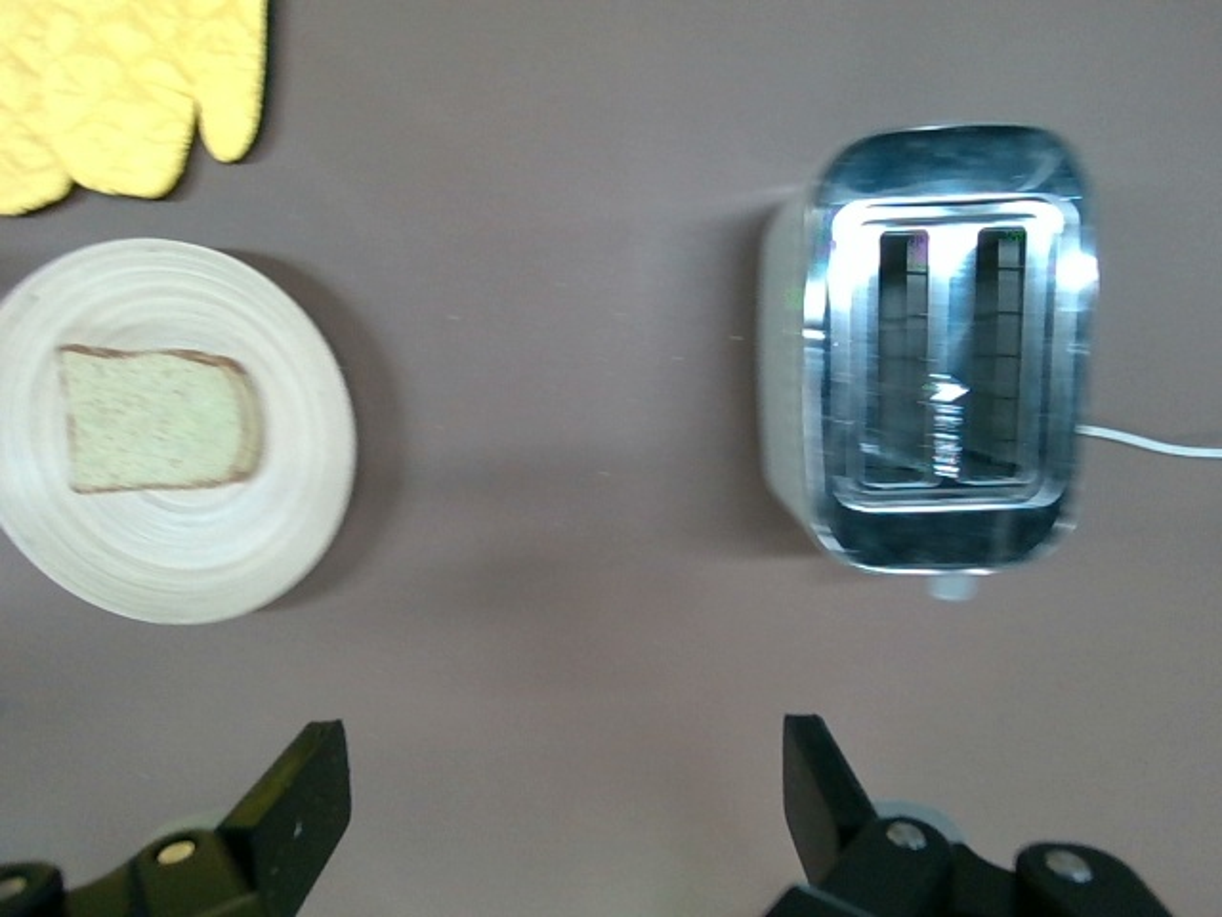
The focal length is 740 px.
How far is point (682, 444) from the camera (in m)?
0.595
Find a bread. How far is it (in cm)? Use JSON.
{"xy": [159, 419], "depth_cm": 58.7}
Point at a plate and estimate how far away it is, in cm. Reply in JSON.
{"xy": [149, 554], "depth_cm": 60.7}
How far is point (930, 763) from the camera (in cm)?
62.8
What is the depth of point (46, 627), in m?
0.642
